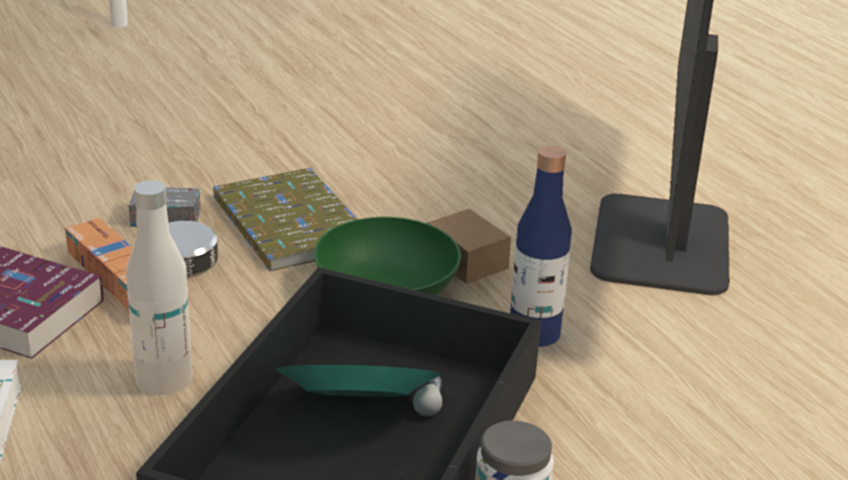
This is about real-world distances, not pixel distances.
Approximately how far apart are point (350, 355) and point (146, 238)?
0.276 meters

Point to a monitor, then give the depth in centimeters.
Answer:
(645, 218), 172.7 centimeters

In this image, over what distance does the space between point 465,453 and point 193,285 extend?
19.67 inches

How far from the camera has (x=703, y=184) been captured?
6.032ft

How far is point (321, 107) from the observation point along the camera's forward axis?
2009 millimetres

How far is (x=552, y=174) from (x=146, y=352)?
462mm

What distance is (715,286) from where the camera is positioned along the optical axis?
1588mm

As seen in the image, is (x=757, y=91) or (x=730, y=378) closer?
(x=730, y=378)

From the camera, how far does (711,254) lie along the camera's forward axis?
5.424 feet

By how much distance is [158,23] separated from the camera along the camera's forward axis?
228.1 cm

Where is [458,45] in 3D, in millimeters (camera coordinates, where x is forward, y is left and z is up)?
(2247, -59, 333)

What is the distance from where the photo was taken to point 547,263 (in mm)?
1425

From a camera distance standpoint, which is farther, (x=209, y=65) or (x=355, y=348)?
(x=209, y=65)

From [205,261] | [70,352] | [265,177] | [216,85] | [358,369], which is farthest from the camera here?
[216,85]

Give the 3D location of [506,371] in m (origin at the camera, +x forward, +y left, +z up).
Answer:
(1.311, -0.082, -0.131)

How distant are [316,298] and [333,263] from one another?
0.128 metres

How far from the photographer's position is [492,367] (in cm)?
143.3

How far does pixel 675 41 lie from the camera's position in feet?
7.553
